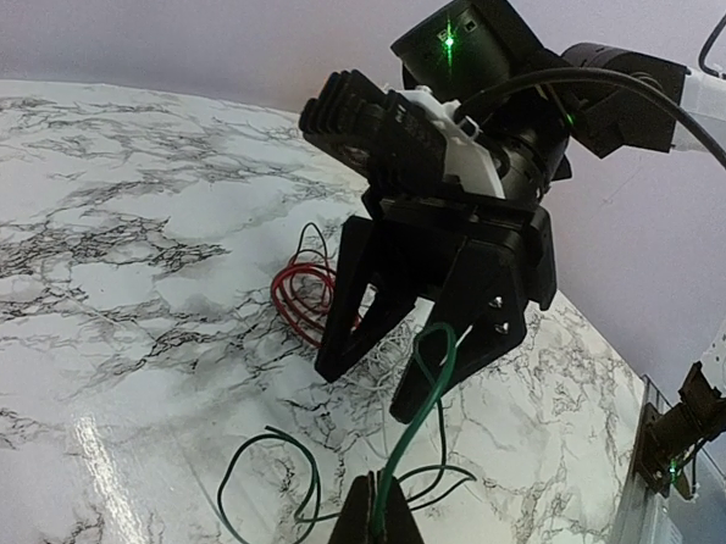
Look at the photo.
[INFO] the spot at (715, 256) camera range: 520 millimeters.
[INFO] farther from camera (the small red coil at pixel (294, 298) vs the spot at (453, 467)): The small red coil at pixel (294, 298).
[INFO] camera depth of the spot at (319, 273): 342 millimeters.
[INFO] estimated depth of the spot at (261, 183): 417 millimeters.
[INFO] true distance the spot at (143, 262) to the small red coil at pixel (294, 298): 116 millimeters.
[INFO] est. distance the spot at (388, 294) to the spot at (549, 495): 223 millimeters.
[INFO] the spot at (388, 294) range from camera: 225 millimeters.
[INFO] the spot at (549, 495) distance to camera: 276 millimeters.
